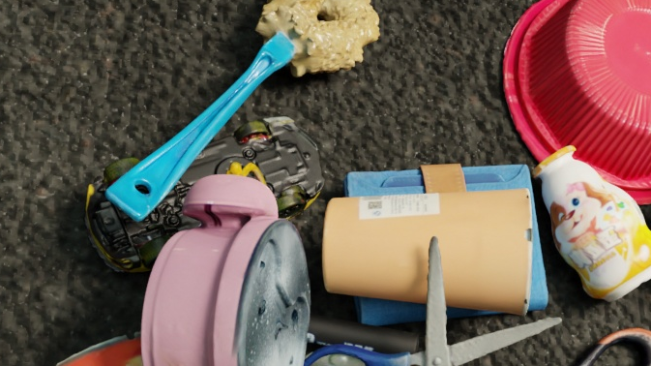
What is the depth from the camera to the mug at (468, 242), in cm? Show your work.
Opposite edges: (321, 251), (531, 251)
Physical span across the line of sight ≈ 12.8 cm
Apparent span = 531 − 321 = 210 px
Focal length ≈ 890 px
Depth = focal length × physical span / apparent span = 890 × 12.8 / 210 = 54.2 cm
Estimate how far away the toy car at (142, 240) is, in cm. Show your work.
Opposite edges: (88, 237), (318, 152)
Physical span across the line of sight ≈ 15.8 cm
Apparent span = √((318 − 88)² + (237 − 152)²) = 245 px
Depth = focal length × physical span / apparent span = 890 × 15.8 / 245 = 57.4 cm
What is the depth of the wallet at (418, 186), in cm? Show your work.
Opposite edges: (353, 300), (548, 300)
Physical span across the line of sight ≈ 13.3 cm
Apparent span = 548 − 353 = 195 px
Depth = focal length × physical span / apparent span = 890 × 13.3 / 195 = 60.7 cm
